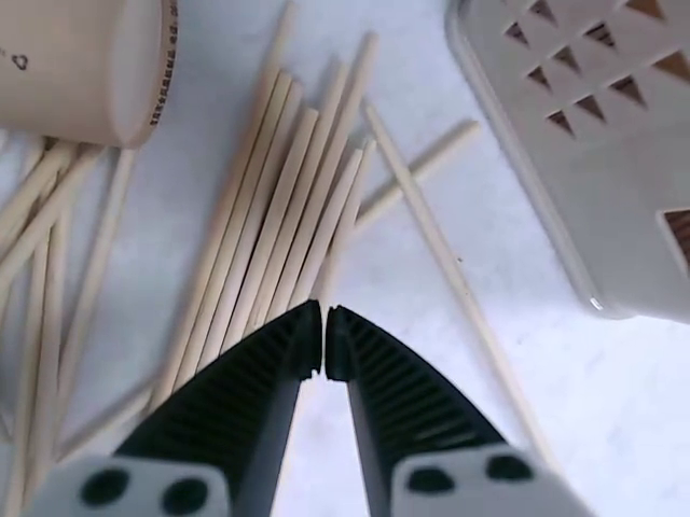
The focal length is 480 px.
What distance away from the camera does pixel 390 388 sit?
10.1 centimetres

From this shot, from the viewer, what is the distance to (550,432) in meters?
0.19

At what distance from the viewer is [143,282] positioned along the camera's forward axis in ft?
0.57

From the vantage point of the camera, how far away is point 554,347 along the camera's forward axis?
19.4 cm

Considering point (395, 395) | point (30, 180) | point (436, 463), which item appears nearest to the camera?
point (436, 463)

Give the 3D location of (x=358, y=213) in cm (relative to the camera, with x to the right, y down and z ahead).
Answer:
(0.1, -1.7, 18.4)

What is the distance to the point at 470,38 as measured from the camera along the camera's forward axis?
17.8 cm

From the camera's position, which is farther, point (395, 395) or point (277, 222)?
point (277, 222)

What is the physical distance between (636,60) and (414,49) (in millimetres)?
87

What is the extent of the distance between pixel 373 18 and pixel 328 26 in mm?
17

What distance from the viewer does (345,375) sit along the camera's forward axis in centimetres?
12.0

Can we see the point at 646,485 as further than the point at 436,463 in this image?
Yes

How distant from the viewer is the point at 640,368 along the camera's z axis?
199 millimetres

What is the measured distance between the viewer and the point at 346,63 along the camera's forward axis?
182 mm

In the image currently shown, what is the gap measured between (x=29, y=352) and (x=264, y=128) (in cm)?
11.2

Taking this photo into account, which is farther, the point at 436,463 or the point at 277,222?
the point at 277,222

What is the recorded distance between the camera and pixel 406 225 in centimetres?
18.5

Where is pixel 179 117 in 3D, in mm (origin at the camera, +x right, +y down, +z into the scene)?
(-63, -50, 174)

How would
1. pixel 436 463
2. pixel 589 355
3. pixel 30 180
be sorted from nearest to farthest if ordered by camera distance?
pixel 436 463
pixel 30 180
pixel 589 355

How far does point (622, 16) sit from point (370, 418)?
0.11 metres

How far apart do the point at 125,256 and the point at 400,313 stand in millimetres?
102

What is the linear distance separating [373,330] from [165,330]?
89mm

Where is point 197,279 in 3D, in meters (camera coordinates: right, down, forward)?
(-0.057, 0.007, 0.175)
